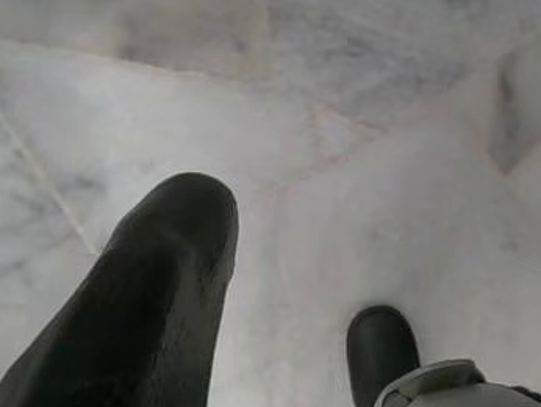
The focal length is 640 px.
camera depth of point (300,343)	64 cm.
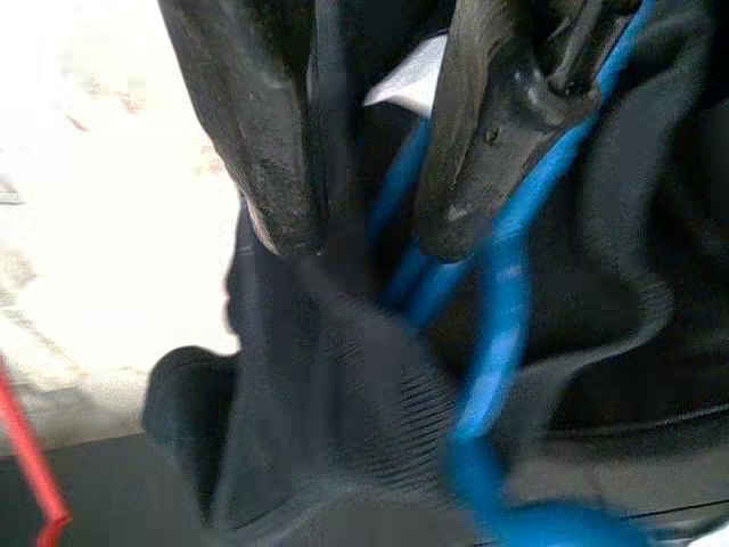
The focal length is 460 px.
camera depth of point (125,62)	80 cm.
